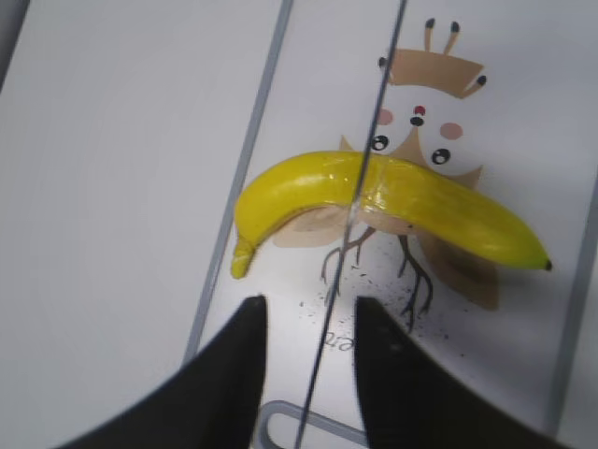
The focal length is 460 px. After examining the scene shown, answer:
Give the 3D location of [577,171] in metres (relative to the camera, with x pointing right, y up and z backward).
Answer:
(0.160, 0.023, -0.269)

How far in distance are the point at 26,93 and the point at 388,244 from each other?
30.6cm

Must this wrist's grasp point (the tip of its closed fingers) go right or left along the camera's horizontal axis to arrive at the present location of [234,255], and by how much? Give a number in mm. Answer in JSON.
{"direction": "left", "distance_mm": 45}

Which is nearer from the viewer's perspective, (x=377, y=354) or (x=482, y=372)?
(x=377, y=354)

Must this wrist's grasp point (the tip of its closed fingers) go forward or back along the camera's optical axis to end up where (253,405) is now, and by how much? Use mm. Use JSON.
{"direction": "back", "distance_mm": 18}

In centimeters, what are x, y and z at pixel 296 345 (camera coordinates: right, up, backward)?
(-0.3, -8.6, -29.3)

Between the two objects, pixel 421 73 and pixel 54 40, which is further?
pixel 54 40

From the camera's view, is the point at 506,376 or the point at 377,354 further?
the point at 506,376

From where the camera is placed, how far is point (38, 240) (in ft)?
1.157

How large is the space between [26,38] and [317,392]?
35.1cm

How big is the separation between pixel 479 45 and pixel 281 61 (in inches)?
5.00

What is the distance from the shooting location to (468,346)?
27.0 centimetres

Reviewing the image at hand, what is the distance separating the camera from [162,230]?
32.9 cm

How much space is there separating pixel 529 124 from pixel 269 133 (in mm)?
162

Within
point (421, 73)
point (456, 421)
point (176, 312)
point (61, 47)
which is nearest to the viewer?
point (456, 421)

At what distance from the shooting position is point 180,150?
0.332 meters

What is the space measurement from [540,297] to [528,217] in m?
0.046

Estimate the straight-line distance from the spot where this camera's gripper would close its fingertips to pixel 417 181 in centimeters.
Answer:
15.8

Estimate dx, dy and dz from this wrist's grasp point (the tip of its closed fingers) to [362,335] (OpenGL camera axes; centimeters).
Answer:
(1.2, 0.4, 1.5)

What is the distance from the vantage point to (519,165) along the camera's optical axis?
275mm

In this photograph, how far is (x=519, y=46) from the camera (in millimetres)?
283

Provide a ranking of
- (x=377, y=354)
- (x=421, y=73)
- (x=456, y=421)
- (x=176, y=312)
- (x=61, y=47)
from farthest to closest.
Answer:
1. (x=61, y=47)
2. (x=176, y=312)
3. (x=421, y=73)
4. (x=377, y=354)
5. (x=456, y=421)

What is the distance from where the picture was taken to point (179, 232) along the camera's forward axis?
32.6 cm

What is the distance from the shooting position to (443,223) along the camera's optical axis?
253 mm

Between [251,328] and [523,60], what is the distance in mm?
261

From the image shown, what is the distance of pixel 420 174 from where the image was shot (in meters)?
0.257

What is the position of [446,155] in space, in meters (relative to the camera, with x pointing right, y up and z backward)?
(0.089, 0.034, -0.284)
